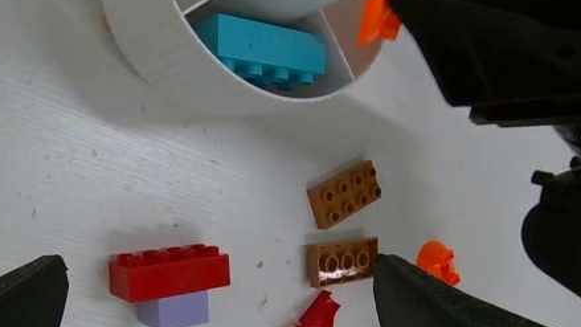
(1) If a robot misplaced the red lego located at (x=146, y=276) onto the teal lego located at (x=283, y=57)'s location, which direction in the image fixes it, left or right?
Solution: left
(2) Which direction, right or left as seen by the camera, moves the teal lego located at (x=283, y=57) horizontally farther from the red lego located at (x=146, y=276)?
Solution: right
